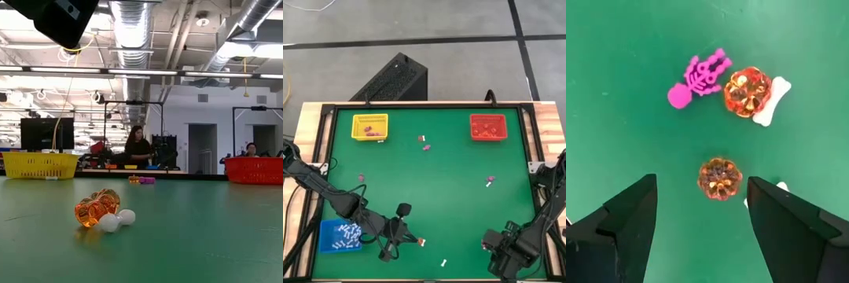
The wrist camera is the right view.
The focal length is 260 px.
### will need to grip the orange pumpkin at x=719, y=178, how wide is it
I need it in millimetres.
~20 mm

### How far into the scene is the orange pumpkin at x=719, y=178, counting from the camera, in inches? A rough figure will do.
~5 in

